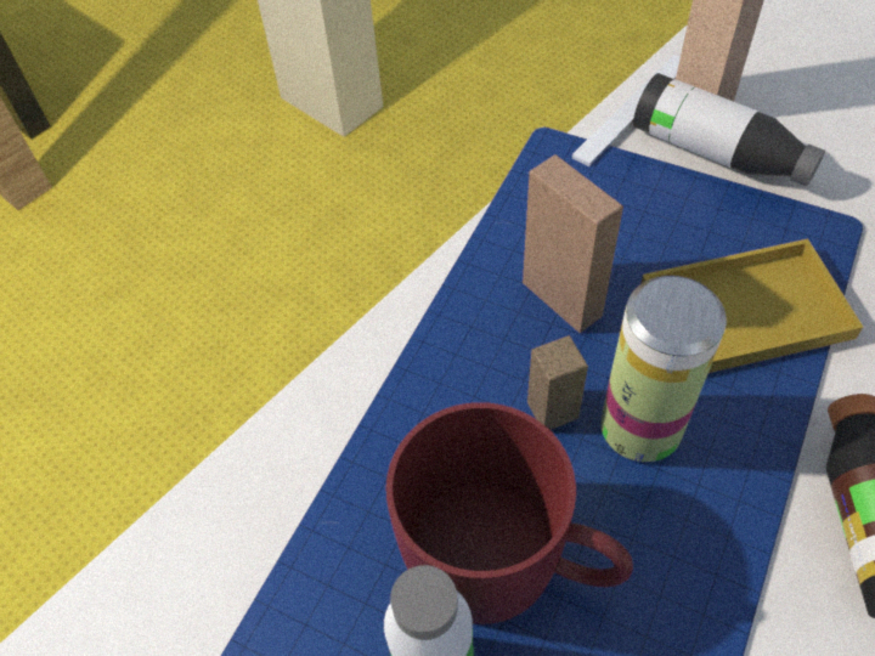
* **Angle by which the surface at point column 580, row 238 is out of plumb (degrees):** 0
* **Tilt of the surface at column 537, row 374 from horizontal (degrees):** 90
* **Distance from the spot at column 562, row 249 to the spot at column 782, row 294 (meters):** 0.177
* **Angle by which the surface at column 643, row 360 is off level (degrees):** 90
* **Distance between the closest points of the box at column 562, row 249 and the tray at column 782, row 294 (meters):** 0.036
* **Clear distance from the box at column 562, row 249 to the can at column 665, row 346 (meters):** 0.057
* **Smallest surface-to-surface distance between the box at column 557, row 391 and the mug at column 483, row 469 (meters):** 0.042
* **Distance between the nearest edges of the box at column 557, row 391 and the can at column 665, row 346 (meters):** 0.014
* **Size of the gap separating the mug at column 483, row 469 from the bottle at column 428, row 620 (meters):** 0.004
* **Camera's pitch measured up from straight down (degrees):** 35
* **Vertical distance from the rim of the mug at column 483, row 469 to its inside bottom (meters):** 0.091
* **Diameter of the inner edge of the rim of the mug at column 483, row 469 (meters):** 0.093
